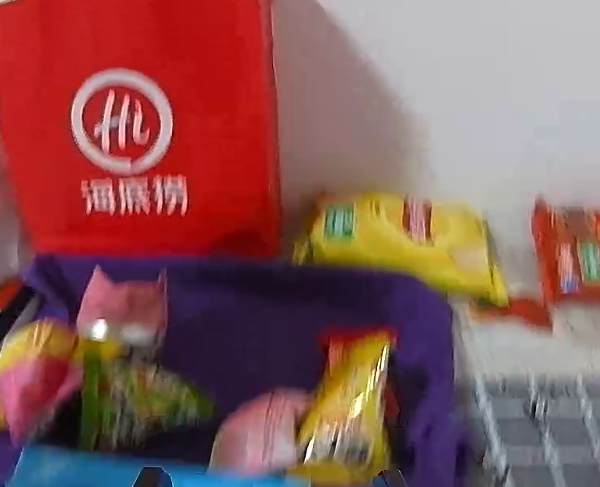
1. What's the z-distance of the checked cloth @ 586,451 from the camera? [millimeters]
Seen from the camera, the checked cloth @ 586,451 lies at a depth of 278 mm.
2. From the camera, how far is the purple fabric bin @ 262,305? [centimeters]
In this image, the depth of the purple fabric bin @ 262,305 is roughly 39.7 cm.
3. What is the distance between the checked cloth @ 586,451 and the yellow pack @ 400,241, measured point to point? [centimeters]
The direct distance between the checked cloth @ 586,451 and the yellow pack @ 400,241 works out to 23.1 cm.
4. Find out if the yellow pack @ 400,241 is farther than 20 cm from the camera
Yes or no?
yes
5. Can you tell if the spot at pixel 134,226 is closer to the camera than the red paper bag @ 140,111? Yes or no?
no
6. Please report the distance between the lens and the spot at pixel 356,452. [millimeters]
The range from the camera to the spot at pixel 356,452 is 243 mm.
